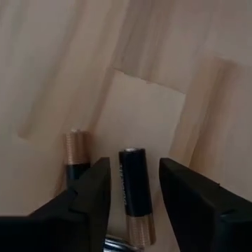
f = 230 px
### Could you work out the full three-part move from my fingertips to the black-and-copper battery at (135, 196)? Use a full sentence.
Relative to the jaws and in their own frame, the black-and-copper battery at (135, 196) is 0.001 m right, 0.015 m down and 0.002 m back.

